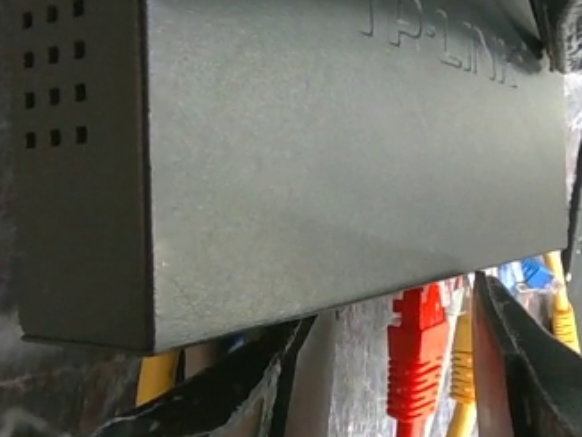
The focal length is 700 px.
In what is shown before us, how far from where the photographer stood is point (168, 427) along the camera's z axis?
77 millimetres

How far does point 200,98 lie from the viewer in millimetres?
88

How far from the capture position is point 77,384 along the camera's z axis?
0.128m

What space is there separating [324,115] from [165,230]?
35 mm

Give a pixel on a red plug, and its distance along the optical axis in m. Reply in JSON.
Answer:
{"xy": [424, 345], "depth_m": 0.152}

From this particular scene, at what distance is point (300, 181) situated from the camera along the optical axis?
10.4 centimetres

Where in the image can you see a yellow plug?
(565, 327)

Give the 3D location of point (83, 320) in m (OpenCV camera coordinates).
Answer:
(-0.024, 0.012, 0.088)

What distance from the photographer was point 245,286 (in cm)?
9.5

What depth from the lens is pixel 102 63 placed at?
3.35 inches

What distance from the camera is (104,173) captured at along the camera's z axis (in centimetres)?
8.6

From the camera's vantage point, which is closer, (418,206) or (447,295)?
(418,206)

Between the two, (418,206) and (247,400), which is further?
(418,206)

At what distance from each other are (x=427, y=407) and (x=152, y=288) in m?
0.095

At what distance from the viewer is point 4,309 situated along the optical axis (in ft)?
0.384

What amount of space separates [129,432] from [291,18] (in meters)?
0.059

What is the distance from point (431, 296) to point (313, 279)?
55 millimetres

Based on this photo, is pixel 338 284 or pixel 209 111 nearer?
pixel 209 111

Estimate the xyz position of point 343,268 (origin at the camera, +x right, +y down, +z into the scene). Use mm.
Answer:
(9, 8, 112)
